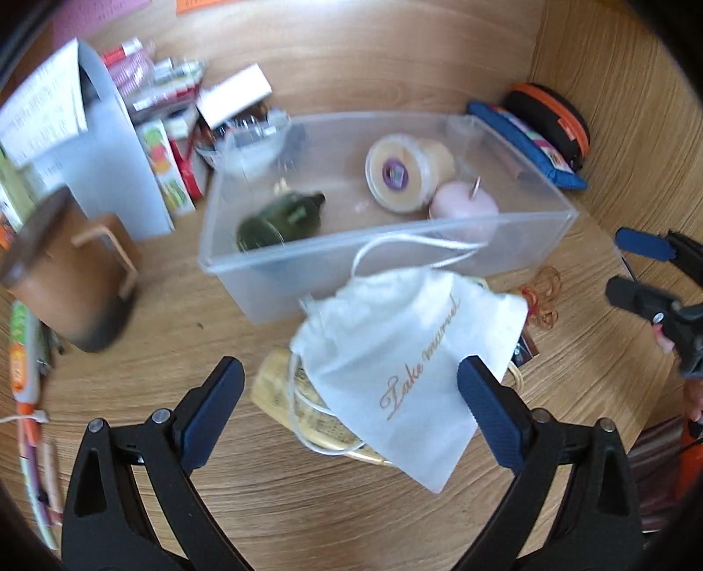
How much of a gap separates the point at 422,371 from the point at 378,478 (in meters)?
0.07

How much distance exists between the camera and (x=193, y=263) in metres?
0.20

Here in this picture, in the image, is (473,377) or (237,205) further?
(237,205)

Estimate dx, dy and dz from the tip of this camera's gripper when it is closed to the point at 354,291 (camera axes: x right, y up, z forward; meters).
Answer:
(0.002, 0.031, 0.010)

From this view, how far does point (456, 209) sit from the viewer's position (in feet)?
0.64

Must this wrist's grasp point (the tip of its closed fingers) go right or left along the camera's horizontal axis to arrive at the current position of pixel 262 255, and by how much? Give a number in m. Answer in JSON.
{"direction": "left", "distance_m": 0.040}

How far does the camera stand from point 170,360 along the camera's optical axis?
0.512 feet

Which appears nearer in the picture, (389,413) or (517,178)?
(389,413)

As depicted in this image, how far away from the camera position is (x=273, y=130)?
208mm

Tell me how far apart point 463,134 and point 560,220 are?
0.16 metres

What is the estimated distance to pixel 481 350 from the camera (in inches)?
4.70

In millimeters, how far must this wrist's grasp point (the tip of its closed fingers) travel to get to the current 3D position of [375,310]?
25

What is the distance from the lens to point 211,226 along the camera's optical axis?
0.13 m

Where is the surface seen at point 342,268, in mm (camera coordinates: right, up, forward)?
(-5, 8, 143)

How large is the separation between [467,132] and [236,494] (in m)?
0.38

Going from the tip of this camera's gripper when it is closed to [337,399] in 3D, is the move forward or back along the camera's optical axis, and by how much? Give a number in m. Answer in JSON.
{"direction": "back", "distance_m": 0.018}

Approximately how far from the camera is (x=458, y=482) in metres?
0.12

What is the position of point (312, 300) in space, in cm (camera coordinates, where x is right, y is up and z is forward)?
(-2.3, -1.0, 16.2)

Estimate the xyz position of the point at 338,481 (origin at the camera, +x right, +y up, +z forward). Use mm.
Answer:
(-7, -112, 123)

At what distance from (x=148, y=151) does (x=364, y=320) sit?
0.23m

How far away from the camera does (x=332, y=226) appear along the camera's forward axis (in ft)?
0.76

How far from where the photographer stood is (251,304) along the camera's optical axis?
0.501 ft

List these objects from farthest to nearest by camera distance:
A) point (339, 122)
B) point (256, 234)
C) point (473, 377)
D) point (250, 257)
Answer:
1. point (339, 122)
2. point (256, 234)
3. point (250, 257)
4. point (473, 377)

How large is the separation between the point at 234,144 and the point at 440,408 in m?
0.25

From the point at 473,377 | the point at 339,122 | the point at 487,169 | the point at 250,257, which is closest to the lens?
the point at 473,377

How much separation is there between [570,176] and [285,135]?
1.190 feet
